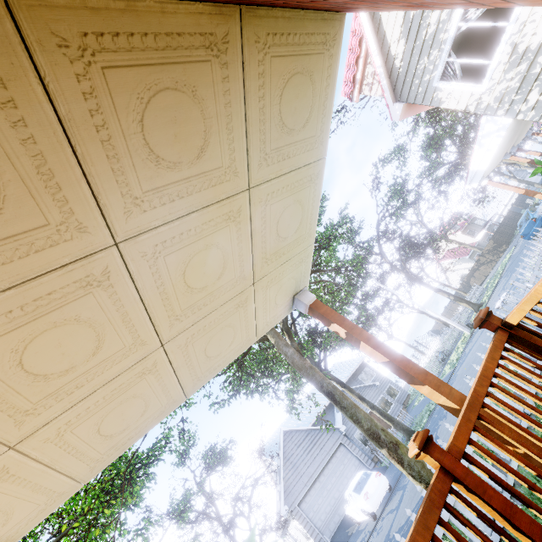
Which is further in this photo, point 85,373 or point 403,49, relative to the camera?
point 403,49

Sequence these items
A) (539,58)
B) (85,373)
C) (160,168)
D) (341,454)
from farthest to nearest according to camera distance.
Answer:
(341,454)
(539,58)
(85,373)
(160,168)

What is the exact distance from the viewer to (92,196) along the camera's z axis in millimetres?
1321

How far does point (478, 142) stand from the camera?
8.04 metres

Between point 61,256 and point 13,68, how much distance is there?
762 millimetres

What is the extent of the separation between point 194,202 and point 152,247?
388mm

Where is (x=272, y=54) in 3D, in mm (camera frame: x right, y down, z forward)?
(8, -1326, 1661)

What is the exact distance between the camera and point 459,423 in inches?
64.3

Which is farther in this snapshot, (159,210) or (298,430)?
(298,430)

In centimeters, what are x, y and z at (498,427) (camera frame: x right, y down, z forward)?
(137, 94, 164)

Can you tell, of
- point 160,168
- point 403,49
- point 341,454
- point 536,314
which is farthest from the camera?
point 341,454

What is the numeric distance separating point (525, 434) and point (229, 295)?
2.23 metres

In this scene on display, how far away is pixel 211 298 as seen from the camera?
7.68 ft

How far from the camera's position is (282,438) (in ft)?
65.1

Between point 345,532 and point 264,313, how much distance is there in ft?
64.0

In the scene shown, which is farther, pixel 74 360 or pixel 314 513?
pixel 314 513

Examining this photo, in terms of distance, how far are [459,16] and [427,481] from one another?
459 inches

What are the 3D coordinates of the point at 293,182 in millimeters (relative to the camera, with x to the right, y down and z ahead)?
(199, -786, 2408)

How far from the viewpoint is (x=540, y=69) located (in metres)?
6.58

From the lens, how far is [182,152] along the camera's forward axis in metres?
1.54

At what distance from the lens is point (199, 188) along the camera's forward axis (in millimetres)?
1735

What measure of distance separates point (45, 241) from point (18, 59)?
0.70 m

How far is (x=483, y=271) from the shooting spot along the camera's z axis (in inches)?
1561
